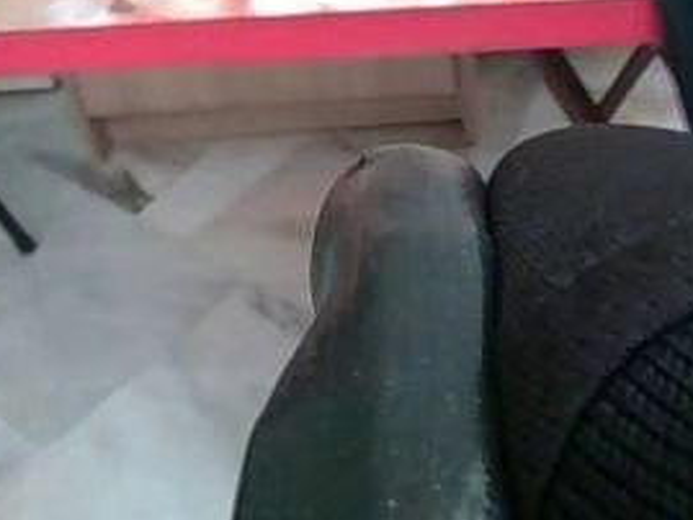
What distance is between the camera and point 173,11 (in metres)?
0.356

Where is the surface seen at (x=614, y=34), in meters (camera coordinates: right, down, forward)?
(0.086, -0.072, 0.323)

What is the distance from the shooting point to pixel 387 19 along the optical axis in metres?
0.336

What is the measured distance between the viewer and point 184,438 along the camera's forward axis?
1131mm

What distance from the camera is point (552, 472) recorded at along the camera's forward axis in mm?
66

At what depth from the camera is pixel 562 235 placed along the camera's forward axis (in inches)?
2.83

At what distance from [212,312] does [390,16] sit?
956 mm

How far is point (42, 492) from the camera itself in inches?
43.56

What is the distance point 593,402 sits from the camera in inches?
2.54

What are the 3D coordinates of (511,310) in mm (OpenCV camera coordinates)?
(11, 3, 70)

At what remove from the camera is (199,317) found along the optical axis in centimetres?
126.1

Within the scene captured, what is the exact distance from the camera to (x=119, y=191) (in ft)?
4.831

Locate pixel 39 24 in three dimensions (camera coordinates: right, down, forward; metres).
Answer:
(-0.107, -0.083, 0.365)
